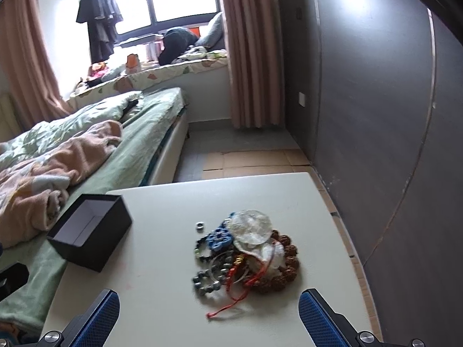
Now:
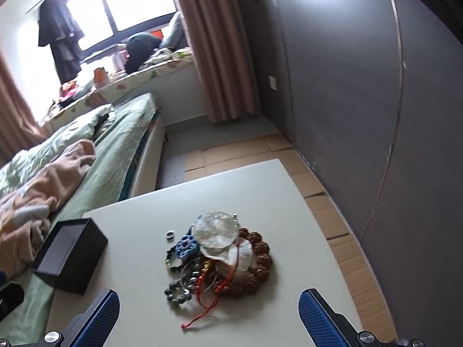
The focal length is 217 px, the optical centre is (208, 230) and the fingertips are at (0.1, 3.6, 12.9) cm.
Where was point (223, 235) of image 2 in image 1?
[257, 233]
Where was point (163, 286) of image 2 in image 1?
[190, 274]
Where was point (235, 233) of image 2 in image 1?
[269, 233]
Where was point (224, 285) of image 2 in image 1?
[256, 279]
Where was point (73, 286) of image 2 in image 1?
[90, 261]
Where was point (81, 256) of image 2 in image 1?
[105, 232]
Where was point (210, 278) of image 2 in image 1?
[241, 271]
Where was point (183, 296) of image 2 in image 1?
[212, 285]
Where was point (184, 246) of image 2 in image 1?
[218, 238]
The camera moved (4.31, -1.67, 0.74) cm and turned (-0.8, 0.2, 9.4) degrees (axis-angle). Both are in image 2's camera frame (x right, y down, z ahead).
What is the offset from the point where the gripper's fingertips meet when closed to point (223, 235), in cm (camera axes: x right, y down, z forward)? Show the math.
Same point in image 1: (257, 233)
Lens distortion: small
With the camera's turn undone = (257, 233) rotated by (0.8, -0.2, -9.4) degrees = (256, 222)
Parallax in x = 256 - 223 = 33 px
Pixels from centre = 256 - 208 = 48 px
Depth = (focal length × move right - pixels from centre × move ahead) / parallax = (217 × 4.31 - 48 × 0.74) / 33 = (935.27 - 35.52) / 33 = 899.75 / 33 = 27.3 cm
Right of the camera = (x - centre x) × depth / focal length = (223 - 208) × 27.3 / 217 = 1.9 cm
Down from the camera = (y - centre y) × depth / focal length = (235 - 230) × 27.3 / 217 = 0.6 cm
Offset = (right, down, depth) - fingertips = (1.9, 0.6, 27.3) - (0.1, 3.6, 12.9) = (1.8, -3.0, 14.4) cm
Between the fingers? no
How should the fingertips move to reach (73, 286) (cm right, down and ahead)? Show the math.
Same point in image 1: (90, 261)
Lens distortion: too large to triangulate
Depth ≈ 26.9 cm
Right of the camera ≈ -20.0 cm
Down from the camera ≈ 8.4 cm
Offset = (right, down, depth) - fingertips = (-20.0, 8.4, 26.9) - (0.1, 3.6, 12.9) = (-20.1, 4.8, 14.0) cm
Between the fingers? no
